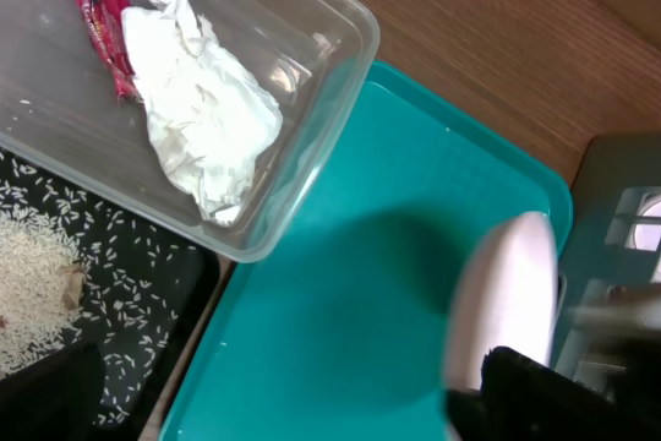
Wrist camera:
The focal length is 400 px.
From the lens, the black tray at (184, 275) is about 34 centimetres away.
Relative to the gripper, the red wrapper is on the left.
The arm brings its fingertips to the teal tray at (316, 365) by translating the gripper 2 centimetres to the right, 21 centimetres down and 20 centimetres forward.
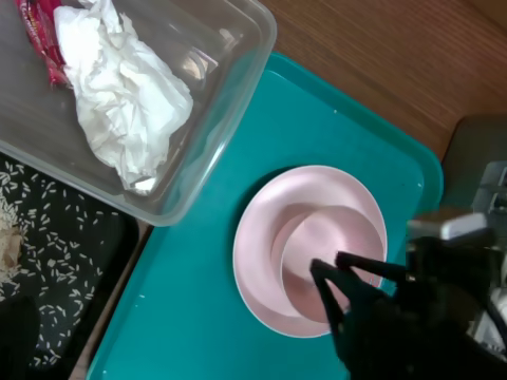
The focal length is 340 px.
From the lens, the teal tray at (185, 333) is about 36 centimetres away.
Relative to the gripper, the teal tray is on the left.
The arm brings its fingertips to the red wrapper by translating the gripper 13 centimetres to the left, 7 centimetres up and 23 centimetres forward.
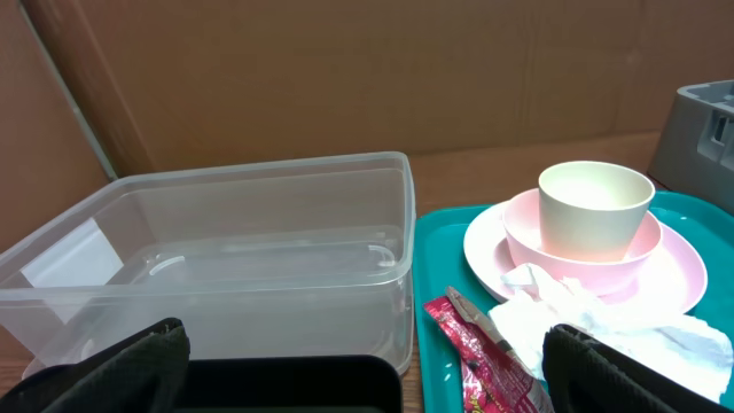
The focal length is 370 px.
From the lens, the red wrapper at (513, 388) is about 22 centimetres away.
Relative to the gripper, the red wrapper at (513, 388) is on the right.
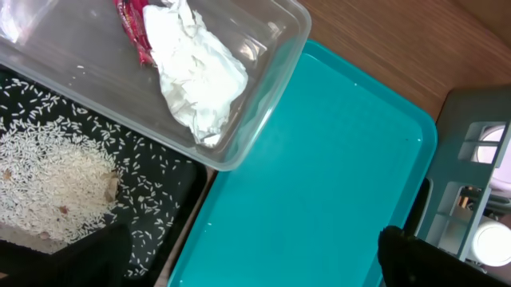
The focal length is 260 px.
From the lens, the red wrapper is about 27 centimetres away.
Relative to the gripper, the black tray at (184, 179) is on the left.
